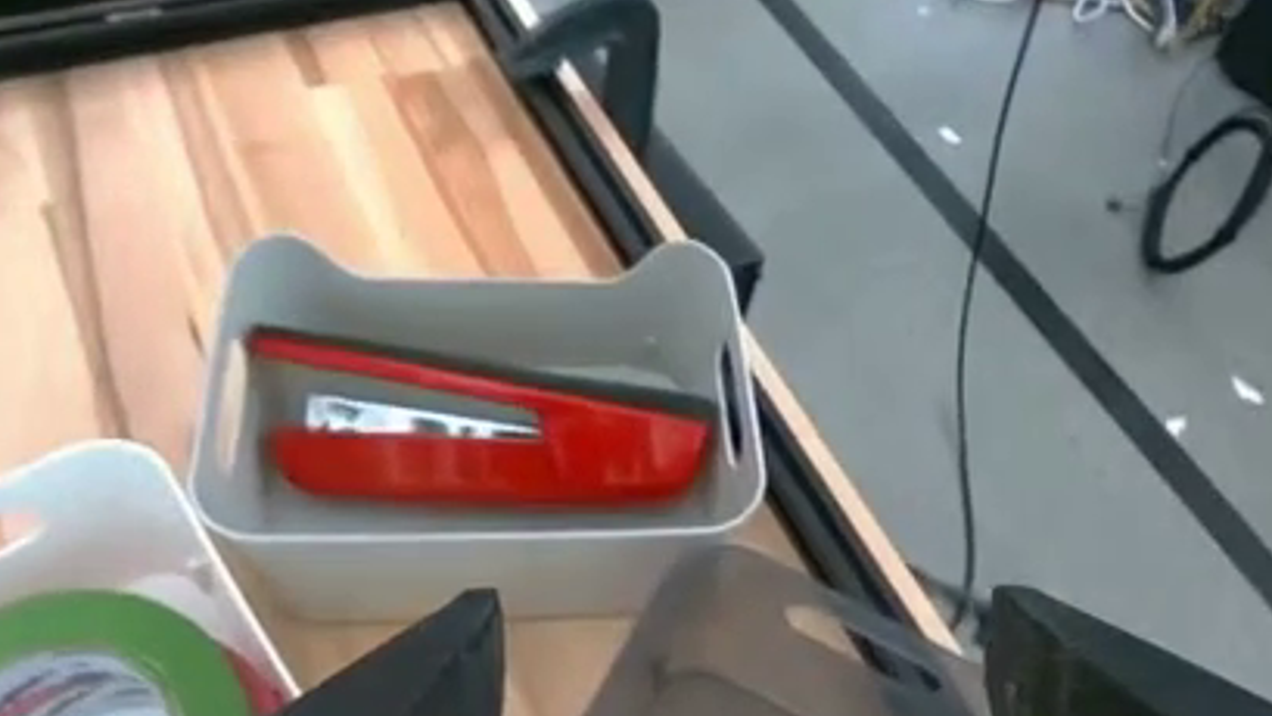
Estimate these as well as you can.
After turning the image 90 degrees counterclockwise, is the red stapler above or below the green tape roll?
above

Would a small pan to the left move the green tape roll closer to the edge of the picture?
no

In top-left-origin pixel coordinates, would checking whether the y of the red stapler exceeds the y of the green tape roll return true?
no

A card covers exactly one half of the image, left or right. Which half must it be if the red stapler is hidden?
left

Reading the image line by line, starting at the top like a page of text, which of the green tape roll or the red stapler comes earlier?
the red stapler

